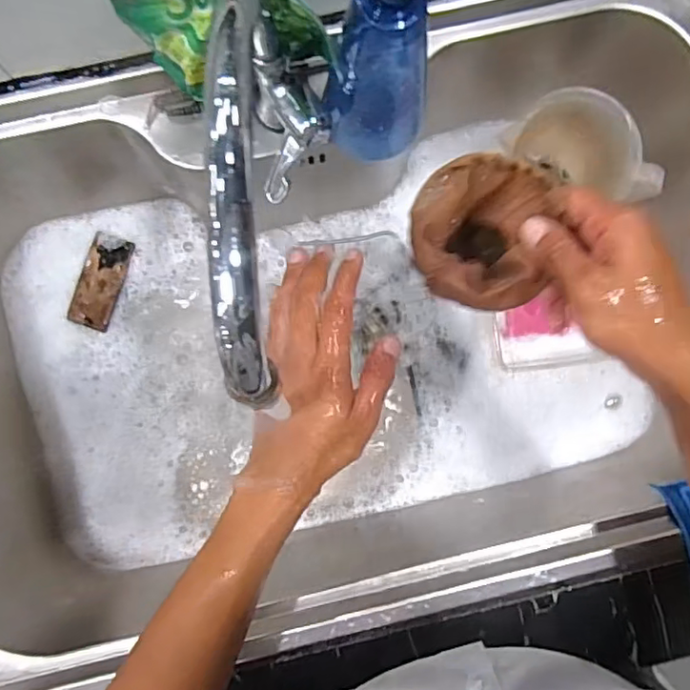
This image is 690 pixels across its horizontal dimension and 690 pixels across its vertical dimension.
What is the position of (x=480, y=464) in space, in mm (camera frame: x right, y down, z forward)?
(158, 139, 659)

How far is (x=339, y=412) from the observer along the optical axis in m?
0.394

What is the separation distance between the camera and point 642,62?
530mm

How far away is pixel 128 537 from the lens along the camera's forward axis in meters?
0.663

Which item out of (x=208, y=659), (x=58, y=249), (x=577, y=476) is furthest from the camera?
(x=58, y=249)

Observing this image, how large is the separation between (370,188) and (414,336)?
17.8cm

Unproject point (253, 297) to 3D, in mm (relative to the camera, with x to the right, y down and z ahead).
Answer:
(-34, -17, 228)

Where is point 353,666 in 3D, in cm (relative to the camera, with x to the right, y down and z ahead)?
(0.8, 26.3, 46.3)

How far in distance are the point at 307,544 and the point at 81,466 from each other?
0.276 meters

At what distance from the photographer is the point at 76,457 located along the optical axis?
0.673m

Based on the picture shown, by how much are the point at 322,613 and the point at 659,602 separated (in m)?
0.280

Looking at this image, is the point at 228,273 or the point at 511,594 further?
the point at 511,594

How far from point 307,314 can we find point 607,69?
390 mm

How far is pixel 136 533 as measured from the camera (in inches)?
26.18

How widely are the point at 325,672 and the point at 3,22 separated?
0.546 meters

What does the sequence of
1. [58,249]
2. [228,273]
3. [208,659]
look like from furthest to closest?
[58,249]
[208,659]
[228,273]

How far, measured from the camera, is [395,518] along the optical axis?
0.650 m

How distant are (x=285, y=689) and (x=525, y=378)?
0.406 meters

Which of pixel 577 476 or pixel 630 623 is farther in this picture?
pixel 577 476

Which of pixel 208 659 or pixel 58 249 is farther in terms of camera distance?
pixel 58 249

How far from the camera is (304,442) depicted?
0.394 metres

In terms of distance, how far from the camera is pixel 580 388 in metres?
0.670

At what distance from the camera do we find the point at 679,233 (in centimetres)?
55.1
